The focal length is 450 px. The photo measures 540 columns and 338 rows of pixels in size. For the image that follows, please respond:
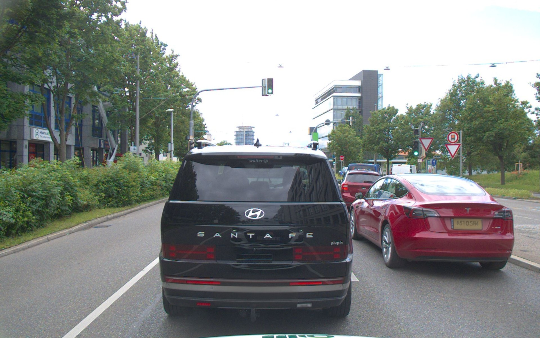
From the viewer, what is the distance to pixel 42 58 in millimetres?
20939

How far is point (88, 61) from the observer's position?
24.4 metres

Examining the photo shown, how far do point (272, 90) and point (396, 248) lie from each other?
20293mm

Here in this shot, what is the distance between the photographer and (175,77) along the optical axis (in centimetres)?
4800

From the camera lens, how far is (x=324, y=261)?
3840mm

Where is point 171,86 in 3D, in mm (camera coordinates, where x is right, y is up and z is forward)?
(-10524, 7774, 46594)

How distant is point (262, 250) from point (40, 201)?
28.9 ft

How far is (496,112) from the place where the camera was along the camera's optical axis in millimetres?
41979

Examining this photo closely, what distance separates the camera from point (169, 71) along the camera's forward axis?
46589 mm

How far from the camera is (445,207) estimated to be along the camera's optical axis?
20.2 feet

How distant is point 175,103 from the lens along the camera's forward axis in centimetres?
4588

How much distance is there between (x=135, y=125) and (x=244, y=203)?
40.4 metres

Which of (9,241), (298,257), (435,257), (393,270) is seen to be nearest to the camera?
(298,257)

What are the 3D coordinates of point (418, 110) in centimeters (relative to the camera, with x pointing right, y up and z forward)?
(1853, 685, 5833)

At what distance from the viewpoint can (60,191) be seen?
11.4 m

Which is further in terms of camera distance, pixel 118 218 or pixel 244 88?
pixel 244 88

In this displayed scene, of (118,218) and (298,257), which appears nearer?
(298,257)

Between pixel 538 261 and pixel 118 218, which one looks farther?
pixel 118 218

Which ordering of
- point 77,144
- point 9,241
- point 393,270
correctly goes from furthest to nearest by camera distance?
point 77,144 → point 9,241 → point 393,270

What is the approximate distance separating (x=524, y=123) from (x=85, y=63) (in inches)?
1542

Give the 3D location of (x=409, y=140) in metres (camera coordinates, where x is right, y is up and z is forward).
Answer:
(17.02, 3.03, 57.33)

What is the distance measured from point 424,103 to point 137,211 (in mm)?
50386

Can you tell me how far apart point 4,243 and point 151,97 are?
32248mm
